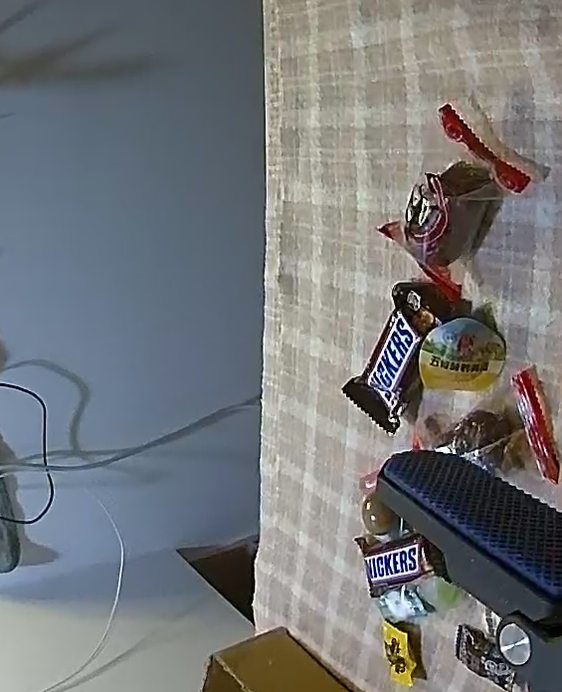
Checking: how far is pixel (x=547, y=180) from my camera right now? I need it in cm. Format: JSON {"estimate_cm": 24.7}
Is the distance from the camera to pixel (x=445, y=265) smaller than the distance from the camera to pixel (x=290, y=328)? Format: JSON {"estimate": true}
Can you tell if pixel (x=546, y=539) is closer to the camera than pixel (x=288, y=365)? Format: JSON {"estimate": true}
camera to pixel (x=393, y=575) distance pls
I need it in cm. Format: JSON {"estimate_cm": 33.7}
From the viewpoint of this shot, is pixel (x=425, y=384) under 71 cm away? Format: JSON {"estimate": true}
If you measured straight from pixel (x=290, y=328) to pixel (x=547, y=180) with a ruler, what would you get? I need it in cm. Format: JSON {"estimate_cm": 20.8}
